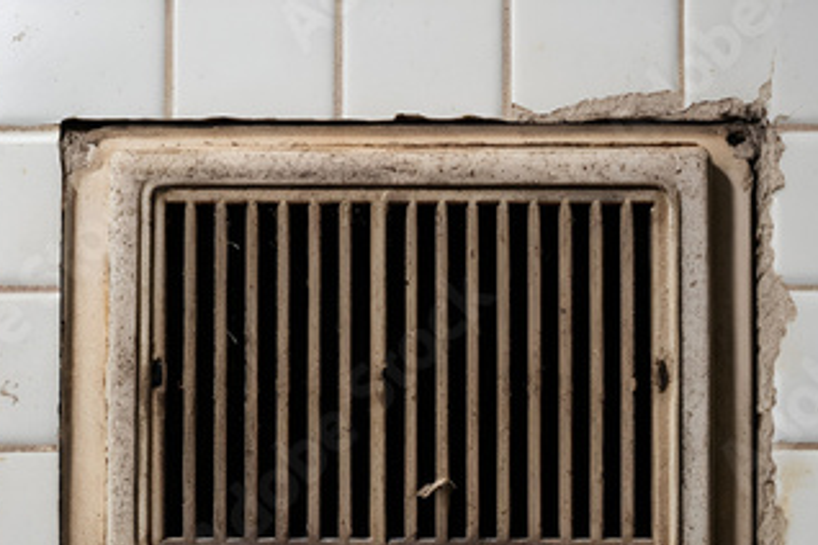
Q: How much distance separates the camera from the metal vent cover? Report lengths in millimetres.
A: ~881 mm
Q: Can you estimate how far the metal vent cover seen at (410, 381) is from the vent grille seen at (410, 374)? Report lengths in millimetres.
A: ~5 mm
